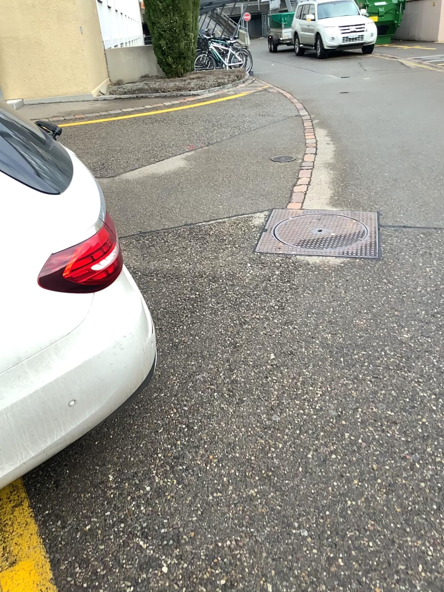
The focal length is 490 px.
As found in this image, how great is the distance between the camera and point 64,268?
4.46 ft

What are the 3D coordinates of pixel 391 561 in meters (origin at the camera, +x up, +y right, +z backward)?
(-0.82, 0.51, -1.48)

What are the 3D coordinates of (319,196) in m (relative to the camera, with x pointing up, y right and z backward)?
(0.80, 0.85, -4.23)

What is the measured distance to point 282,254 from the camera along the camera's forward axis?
3.32 meters

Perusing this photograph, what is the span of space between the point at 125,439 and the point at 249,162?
143 inches

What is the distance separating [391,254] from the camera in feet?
10.6

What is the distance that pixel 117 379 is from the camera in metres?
1.57

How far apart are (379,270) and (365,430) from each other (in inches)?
54.1

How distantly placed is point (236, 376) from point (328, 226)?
180cm

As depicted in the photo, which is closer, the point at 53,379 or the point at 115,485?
the point at 53,379

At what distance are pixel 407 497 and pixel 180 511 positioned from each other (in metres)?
0.77

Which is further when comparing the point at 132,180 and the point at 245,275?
the point at 132,180

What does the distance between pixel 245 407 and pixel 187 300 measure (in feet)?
3.04

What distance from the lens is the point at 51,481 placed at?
180cm

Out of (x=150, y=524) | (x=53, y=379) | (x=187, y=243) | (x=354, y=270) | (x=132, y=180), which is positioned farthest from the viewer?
(x=132, y=180)

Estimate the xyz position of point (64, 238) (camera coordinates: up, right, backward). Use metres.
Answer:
(0.14, -0.44, -1.37)

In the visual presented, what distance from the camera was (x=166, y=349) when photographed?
2.46 metres

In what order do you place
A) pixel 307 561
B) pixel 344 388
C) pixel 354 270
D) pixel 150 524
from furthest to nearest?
pixel 354 270 → pixel 344 388 → pixel 150 524 → pixel 307 561

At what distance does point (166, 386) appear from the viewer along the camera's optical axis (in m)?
2.23

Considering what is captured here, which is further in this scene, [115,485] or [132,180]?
[132,180]

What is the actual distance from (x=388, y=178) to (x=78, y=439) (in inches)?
146

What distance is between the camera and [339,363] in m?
2.30

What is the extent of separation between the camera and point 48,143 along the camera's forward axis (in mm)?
1681
